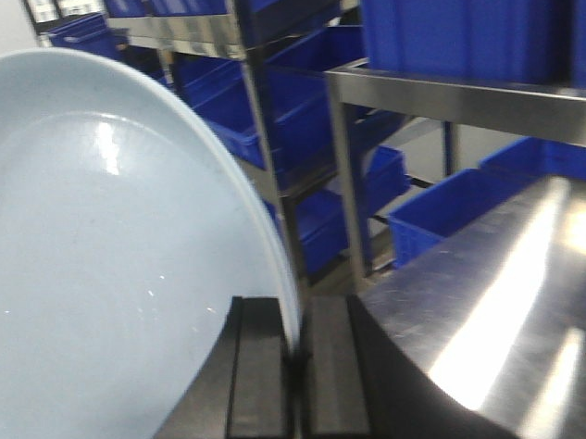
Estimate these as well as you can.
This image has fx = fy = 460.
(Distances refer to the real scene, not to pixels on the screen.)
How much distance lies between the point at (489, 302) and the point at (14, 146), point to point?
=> 0.382 m
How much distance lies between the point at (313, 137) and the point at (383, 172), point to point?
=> 0.414 m
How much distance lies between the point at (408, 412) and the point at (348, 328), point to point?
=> 0.027 m
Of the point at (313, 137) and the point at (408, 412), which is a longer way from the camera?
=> the point at (313, 137)
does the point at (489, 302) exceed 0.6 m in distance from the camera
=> no
